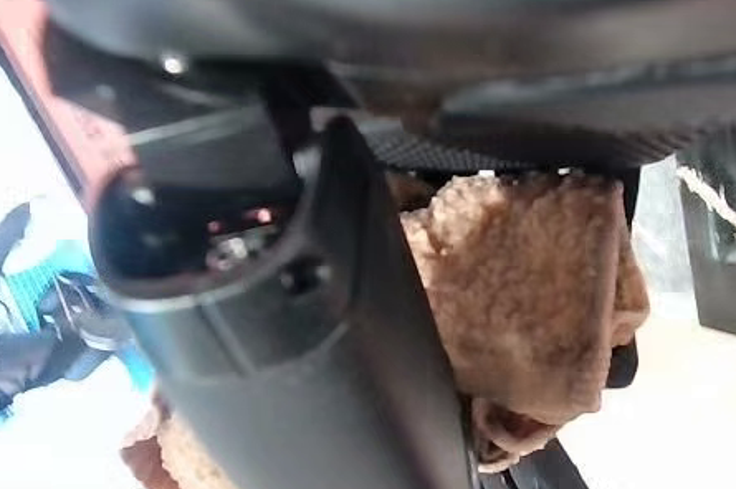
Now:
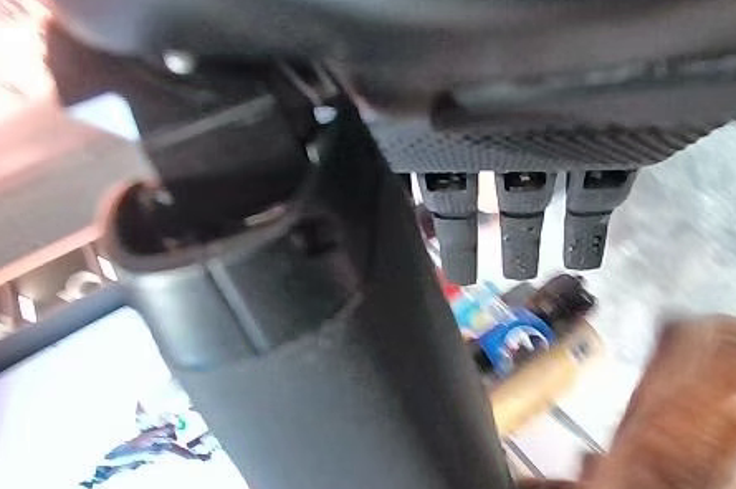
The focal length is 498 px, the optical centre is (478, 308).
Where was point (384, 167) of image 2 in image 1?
on the gripper
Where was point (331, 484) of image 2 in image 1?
moved
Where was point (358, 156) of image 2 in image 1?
on the gripper
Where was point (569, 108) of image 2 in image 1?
on the gripper
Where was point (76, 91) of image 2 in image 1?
on the gripper
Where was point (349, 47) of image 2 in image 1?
on the gripper
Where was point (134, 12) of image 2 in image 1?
on the gripper
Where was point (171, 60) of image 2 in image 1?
on the gripper
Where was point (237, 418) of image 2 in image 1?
on the gripper
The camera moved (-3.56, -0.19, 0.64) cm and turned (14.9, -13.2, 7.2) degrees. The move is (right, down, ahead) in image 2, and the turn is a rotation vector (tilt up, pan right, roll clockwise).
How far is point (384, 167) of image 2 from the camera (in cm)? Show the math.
Same point in image 1: it moves with the camera, so can't triangulate
Estimated depth ~ 6.2 cm
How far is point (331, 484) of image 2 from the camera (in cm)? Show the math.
Same point in image 1: it moved, so can't triangulate
Estimated depth ~ 7.5 cm
